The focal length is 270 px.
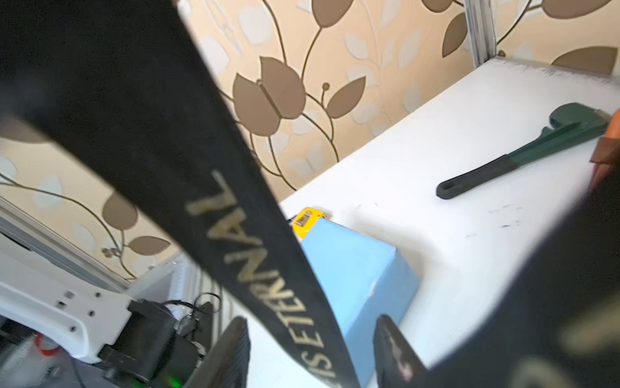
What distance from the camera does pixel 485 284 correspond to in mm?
313

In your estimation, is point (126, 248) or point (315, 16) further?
point (126, 248)

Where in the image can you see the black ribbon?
[248,241]

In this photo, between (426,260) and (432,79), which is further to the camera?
(432,79)

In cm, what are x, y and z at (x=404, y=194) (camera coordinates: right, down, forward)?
(15.9, -0.1, 45.9)

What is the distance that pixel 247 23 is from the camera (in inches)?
19.97

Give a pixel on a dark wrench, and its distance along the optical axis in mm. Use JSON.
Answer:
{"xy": [523, 148], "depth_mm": 385}

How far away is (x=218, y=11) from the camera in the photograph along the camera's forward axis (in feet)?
1.600

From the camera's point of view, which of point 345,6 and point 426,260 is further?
point 345,6

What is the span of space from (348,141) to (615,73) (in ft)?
1.522

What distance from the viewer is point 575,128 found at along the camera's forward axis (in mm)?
364

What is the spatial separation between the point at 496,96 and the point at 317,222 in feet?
1.333

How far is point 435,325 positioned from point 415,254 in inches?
3.49

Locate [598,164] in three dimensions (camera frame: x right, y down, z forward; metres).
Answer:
(0.266, -0.026, 0.253)

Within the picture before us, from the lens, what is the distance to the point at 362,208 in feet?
1.590

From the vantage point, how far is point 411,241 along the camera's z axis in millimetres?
395

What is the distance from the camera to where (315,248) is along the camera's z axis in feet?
1.204

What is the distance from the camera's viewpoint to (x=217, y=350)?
3.12 inches

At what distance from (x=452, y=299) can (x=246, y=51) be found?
52.1cm
